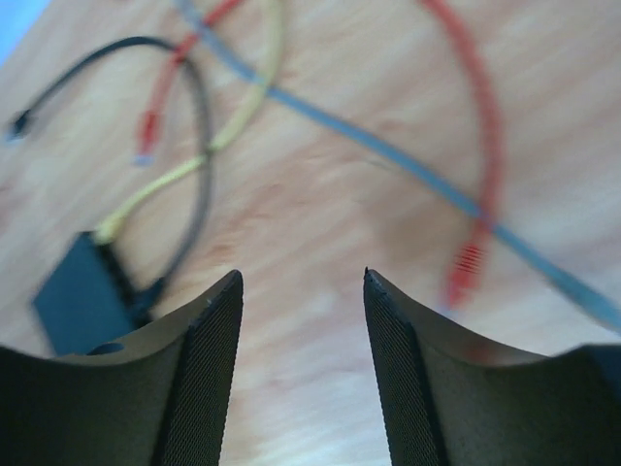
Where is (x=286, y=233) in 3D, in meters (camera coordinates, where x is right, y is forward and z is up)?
(-0.013, 0.253, -0.001)

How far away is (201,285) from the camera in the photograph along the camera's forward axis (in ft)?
0.930

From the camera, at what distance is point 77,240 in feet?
1.016

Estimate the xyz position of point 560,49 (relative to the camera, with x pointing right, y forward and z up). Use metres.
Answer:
(0.128, 0.187, 0.092)

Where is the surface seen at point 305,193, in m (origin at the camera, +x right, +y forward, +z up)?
(-0.001, 0.248, 0.025)

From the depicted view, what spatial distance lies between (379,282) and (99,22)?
1.219ft

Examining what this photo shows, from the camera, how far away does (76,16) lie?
359 millimetres

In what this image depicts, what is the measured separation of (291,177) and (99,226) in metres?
0.197

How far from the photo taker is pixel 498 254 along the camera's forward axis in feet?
0.648

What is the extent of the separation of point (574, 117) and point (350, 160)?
0.118 metres

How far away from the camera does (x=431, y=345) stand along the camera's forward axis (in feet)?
0.251

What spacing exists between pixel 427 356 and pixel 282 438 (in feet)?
0.698

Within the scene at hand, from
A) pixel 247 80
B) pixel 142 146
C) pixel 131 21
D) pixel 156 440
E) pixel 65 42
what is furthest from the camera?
pixel 65 42

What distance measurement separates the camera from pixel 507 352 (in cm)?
7.0

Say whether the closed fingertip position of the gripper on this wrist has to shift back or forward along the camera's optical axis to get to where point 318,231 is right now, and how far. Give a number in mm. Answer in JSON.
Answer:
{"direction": "forward", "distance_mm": 94}

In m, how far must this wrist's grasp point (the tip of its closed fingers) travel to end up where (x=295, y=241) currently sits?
0.102

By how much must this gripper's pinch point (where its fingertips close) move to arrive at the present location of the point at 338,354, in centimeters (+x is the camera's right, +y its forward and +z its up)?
(2.1, 8.5, -5.7)

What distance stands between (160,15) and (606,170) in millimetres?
333

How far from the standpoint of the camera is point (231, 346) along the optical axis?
0.413ft

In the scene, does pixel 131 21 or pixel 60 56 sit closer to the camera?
pixel 131 21

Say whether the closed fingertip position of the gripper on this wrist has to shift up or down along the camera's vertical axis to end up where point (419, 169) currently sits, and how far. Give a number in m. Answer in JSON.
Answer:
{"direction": "up", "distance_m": 0.056}

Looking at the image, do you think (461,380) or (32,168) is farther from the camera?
(32,168)

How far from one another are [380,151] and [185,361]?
0.590 ft

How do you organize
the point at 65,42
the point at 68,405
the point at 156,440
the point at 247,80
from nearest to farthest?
the point at 68,405 < the point at 156,440 < the point at 247,80 < the point at 65,42

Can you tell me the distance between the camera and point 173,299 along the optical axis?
0.295 m

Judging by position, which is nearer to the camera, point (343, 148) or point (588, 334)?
point (588, 334)

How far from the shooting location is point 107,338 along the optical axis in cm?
29.1
